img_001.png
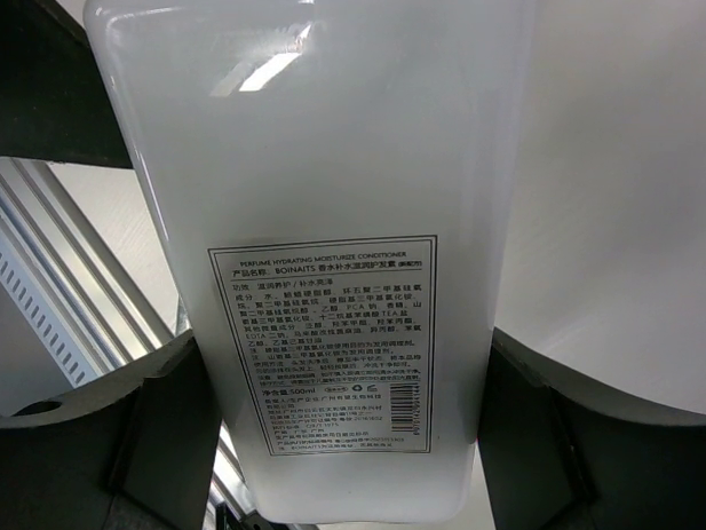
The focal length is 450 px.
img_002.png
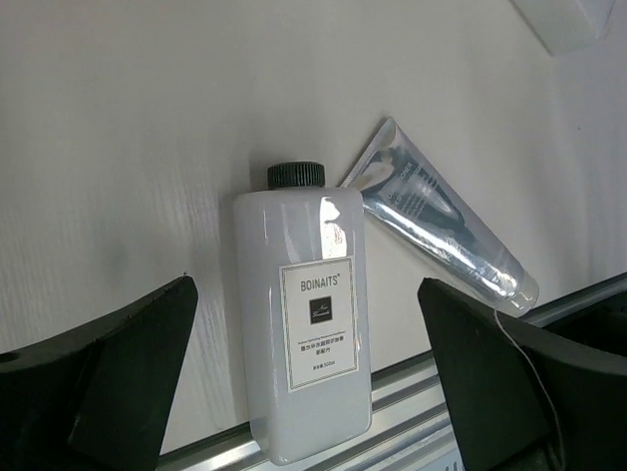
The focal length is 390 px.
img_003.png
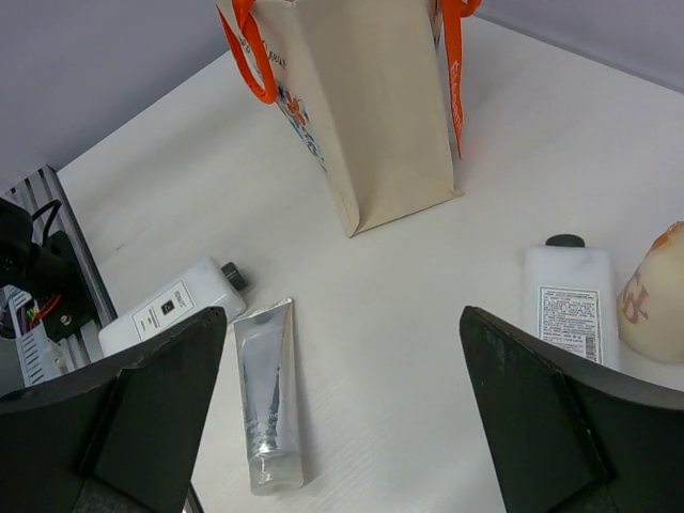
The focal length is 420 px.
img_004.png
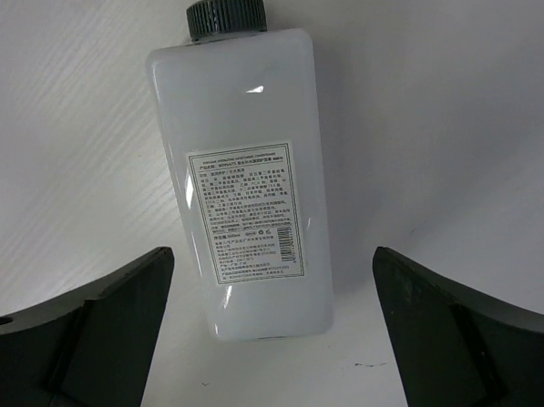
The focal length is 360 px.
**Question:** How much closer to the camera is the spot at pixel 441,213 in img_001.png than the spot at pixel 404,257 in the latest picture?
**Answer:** 37 mm

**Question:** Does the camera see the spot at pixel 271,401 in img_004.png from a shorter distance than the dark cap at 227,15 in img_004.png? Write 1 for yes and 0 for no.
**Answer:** 0

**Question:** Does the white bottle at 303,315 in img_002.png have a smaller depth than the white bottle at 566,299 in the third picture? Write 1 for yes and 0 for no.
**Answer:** 1

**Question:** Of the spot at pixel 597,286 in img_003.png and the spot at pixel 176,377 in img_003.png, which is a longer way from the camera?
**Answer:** The spot at pixel 597,286 in img_003.png

